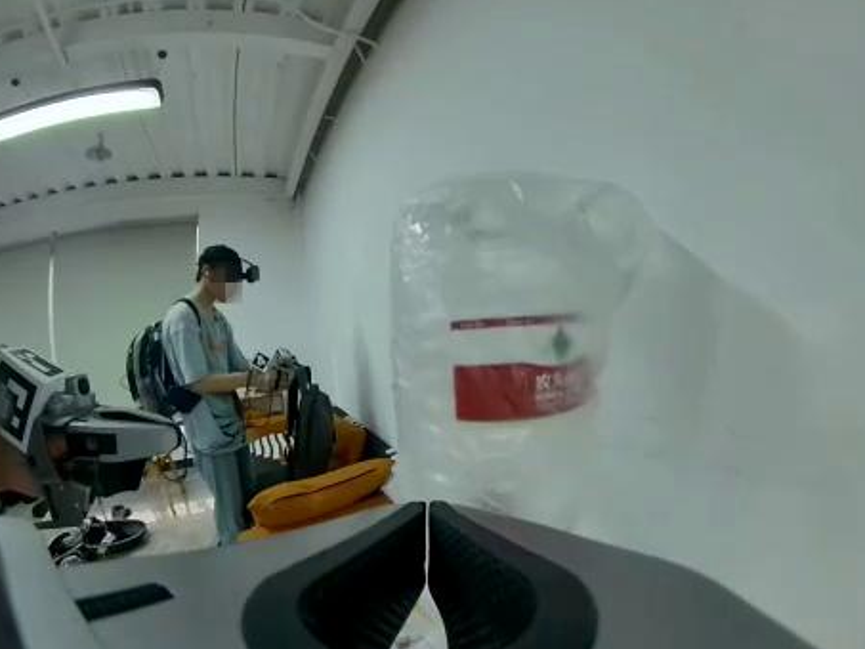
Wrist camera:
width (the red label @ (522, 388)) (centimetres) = 5
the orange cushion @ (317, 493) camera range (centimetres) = 86
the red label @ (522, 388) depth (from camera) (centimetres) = 26
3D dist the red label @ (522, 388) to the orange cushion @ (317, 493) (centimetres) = 86
